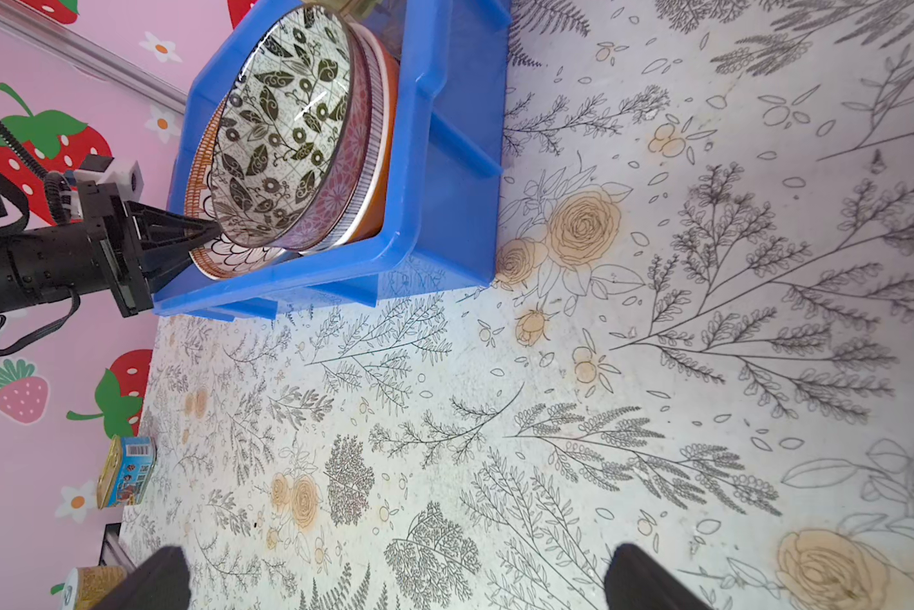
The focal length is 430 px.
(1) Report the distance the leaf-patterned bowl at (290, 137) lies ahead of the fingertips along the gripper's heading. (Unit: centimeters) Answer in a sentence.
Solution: The leaf-patterned bowl at (290, 137) is 23.7cm ahead.
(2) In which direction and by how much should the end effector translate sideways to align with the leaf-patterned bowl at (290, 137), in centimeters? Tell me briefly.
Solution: Probably 6.4cm left.
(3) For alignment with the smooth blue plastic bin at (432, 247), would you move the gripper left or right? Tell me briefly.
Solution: Right, judging by the image.
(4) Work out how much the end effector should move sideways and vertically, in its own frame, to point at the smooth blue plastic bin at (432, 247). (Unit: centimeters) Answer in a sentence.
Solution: Move the gripper 2.0cm right and 2.2cm up.
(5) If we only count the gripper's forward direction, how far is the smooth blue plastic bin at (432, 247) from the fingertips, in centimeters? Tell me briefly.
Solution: Around 15.0cm to go.
